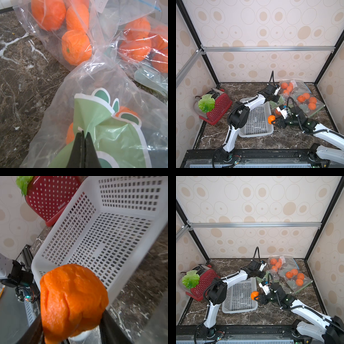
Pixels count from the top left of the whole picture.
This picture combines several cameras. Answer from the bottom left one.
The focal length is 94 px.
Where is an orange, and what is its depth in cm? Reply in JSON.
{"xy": [73, 299], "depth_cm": 7.0}
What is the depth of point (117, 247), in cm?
26.9
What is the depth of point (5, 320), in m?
0.464
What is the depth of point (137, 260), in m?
0.139
